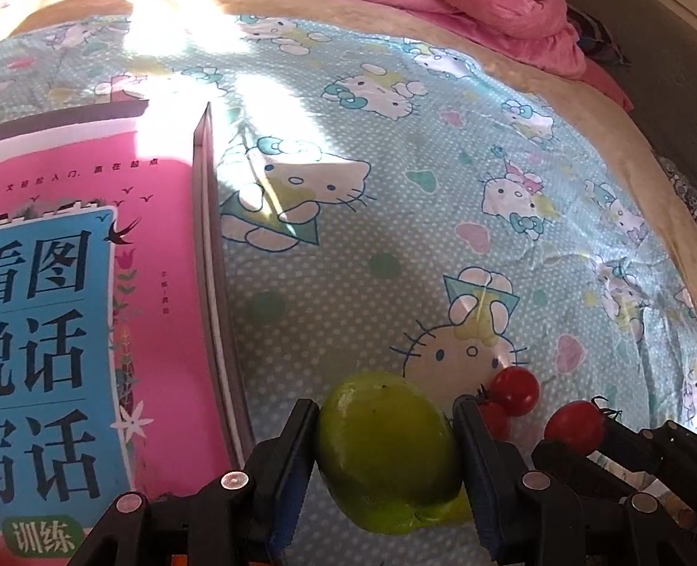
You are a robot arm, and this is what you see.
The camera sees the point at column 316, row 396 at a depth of 17.6 cm.
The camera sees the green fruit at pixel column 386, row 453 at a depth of 9.3 cm.
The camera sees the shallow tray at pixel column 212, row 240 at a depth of 16.8 cm.
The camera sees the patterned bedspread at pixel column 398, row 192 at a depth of 27.1 cm.
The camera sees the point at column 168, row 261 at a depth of 17.7 cm.
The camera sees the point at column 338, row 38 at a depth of 39.2 cm.
